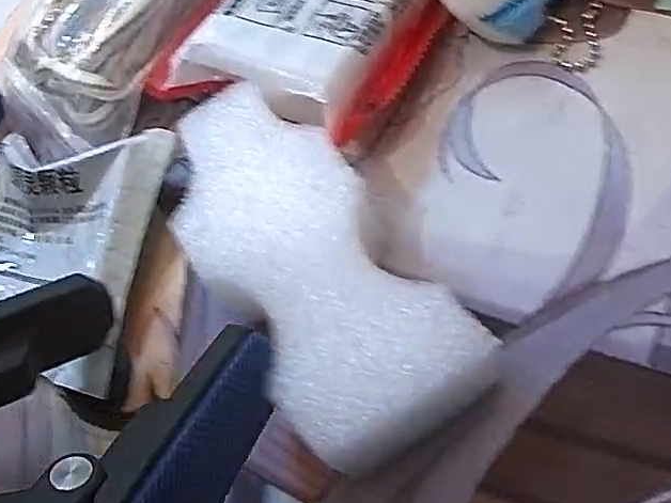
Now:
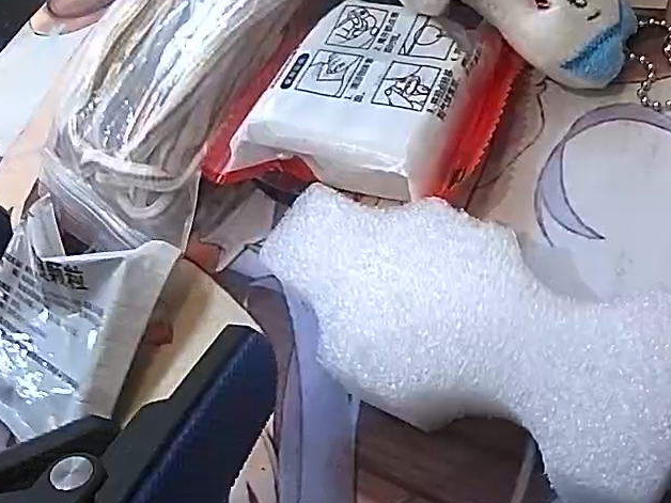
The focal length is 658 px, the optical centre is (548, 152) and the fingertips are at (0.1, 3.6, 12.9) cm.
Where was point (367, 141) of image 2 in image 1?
[292, 68]
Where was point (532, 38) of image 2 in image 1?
out of view
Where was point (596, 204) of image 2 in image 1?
[498, 149]
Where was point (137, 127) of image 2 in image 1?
[90, 39]
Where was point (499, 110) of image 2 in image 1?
[419, 54]
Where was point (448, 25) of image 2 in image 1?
out of view
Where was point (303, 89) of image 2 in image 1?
[243, 17]
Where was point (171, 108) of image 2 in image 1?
[123, 24]
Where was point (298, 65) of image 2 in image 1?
out of view
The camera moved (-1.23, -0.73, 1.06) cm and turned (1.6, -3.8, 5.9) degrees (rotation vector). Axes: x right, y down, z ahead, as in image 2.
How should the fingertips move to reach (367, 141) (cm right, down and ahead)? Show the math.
In image 1: (292, 68)
Lens distortion: too large to triangulate
Depth by eye ≈ 13.7 cm
Right of the camera = (x - centre x) · depth / focal length = (367 - 548) · 13.7 / 658 = -3.8 cm
Down from the camera = (y - centre y) · depth / focal length = (141 - 152) · 13.7 / 658 = -0.2 cm
From the fingertips = (right, down, depth) - fingertips = (-3.8, -0.2, 13.7) - (0.1, 3.6, 12.9) = (-3.9, -3.8, 0.8) cm
Between the fingers? no
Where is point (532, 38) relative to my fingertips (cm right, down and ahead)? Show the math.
In image 1: out of view, so can't triangulate
Depth by eye ≈ 15.4 cm
Right of the camera = (x - centre x) · depth / focal length = (532 - 548) · 15.4 / 658 = -0.4 cm
Down from the camera = (y - centre y) · depth / focal length = (38 - 152) · 15.4 / 658 = -2.7 cm
From the fingertips = (right, down, depth) - fingertips = (-0.4, -2.7, 15.4) - (0.1, 3.6, 12.9) = (-0.5, -6.3, 2.5) cm
Between the fingers? no
